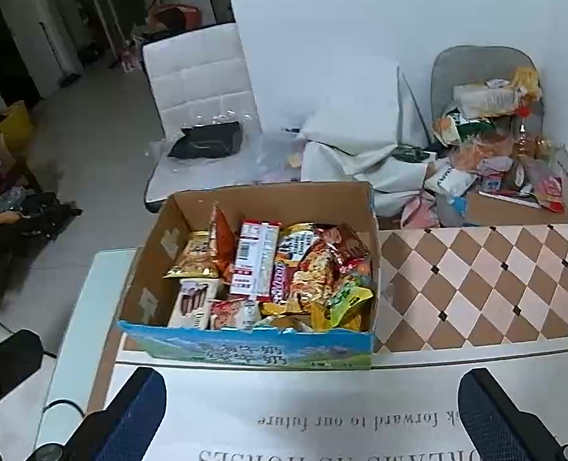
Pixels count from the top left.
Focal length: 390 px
- how much deeper in the frame is the point at column 273, row 145 than the point at column 404, row 334
Answer in inches.
- About 27.4 inches.
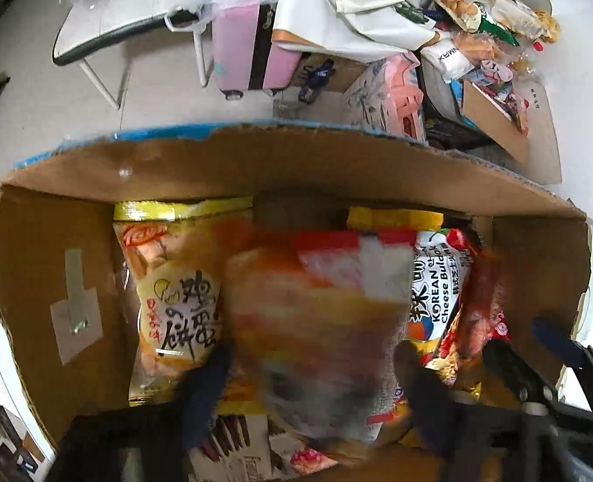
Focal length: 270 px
- how much deeper in the frame is the point at column 339, row 73 than the point at column 203, row 403
Answer in inches.
- About 24.9 inches.
